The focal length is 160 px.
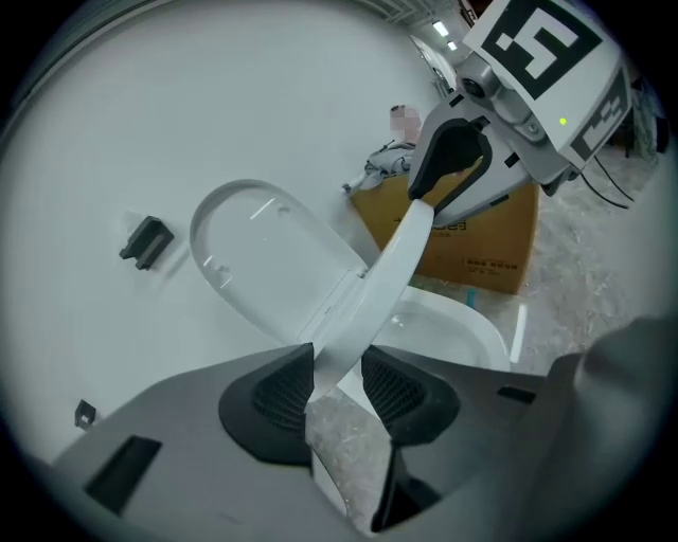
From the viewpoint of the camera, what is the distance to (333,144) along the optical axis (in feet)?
2.330

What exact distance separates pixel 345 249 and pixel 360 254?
43.9 centimetres

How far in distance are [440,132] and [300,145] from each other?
74.2 cm

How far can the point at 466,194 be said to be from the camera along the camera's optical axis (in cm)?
9.8

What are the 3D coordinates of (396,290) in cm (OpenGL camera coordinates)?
(3.7, -1.4, -9.6)

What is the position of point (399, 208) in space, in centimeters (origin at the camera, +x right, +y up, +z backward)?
(27.8, 27.0, -66.2)

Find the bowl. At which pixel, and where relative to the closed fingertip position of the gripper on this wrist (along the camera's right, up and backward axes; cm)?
[467,328], offset (29.6, -8.9, -19.0)

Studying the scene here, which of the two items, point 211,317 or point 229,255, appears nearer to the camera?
point 229,255

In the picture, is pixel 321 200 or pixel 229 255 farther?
pixel 321 200

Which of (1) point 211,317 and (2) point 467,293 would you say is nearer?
(1) point 211,317

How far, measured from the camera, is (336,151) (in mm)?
729

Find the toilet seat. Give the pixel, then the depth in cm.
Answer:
(391, 275), 9.8 cm

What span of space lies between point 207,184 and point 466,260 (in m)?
1.127

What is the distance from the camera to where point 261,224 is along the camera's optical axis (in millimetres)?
441

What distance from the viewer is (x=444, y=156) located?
11.5cm

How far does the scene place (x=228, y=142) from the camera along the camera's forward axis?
459mm

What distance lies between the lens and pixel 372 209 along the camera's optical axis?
2.571ft

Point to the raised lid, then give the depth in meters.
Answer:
(260, 259), 0.442 meters

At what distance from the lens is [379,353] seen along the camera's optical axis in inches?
3.20

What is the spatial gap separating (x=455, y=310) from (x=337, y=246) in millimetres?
401
